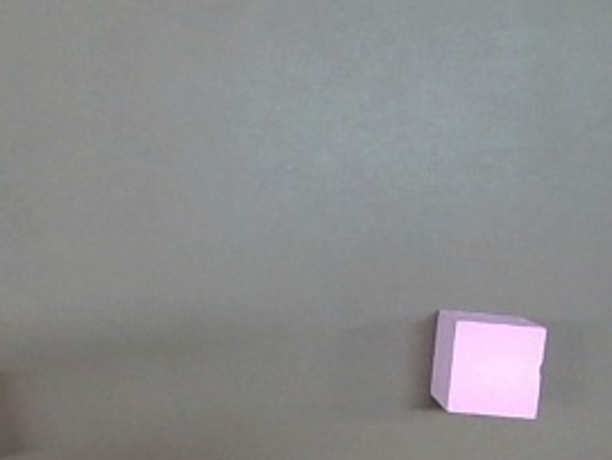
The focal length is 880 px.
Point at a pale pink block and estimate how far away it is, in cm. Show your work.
Pixel: (490, 356)
Edges: (482, 413), (493, 316)
Span in the image = √((493 − 482)² + (413 − 316)²) = 98 px
Real span ≈ 6.4 cm
Distance = focal length × real span ÷ span in the image = 880 × 6.4 ÷ 98 = 57.5 cm
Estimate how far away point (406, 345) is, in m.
0.631
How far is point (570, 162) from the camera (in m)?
0.608
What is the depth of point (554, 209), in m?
0.614
